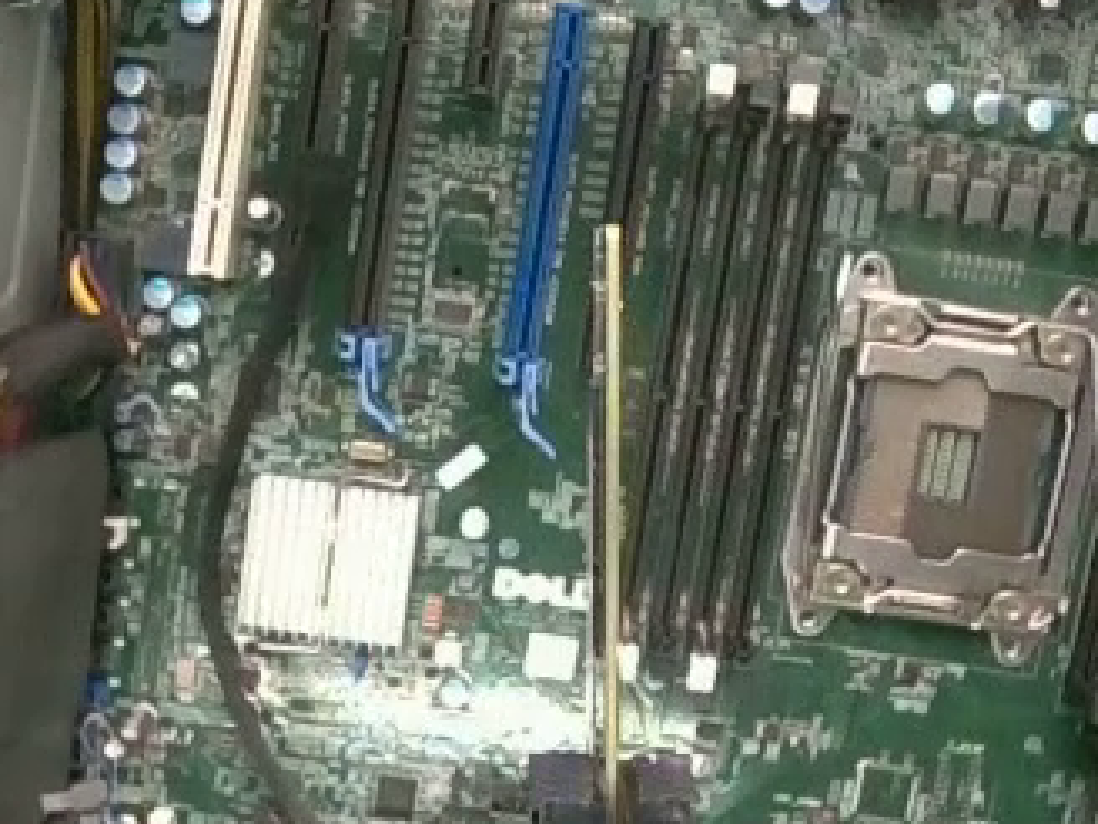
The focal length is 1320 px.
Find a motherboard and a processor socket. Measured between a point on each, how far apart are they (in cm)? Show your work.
Motherboard: pixel (942, 169), depth ≈ 34.1 cm
Processor socket: pixel (942, 510), depth ≈ 34.9 cm
Gap across the image ≈ 8.9 cm
Depth gap = 34.9 - 34.1 = 0.8 cm
Total distance = √(gap across the image² + depth gap²) = √(8.9² + 0.8²) = 8.9 cm
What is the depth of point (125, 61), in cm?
34.1
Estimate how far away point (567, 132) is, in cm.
33.4
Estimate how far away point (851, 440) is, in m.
0.35
